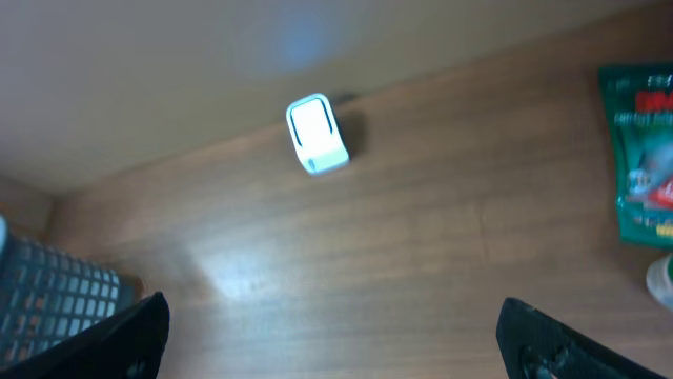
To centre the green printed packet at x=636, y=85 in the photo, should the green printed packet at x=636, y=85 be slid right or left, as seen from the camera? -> left
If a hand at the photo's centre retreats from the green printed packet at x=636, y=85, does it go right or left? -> left
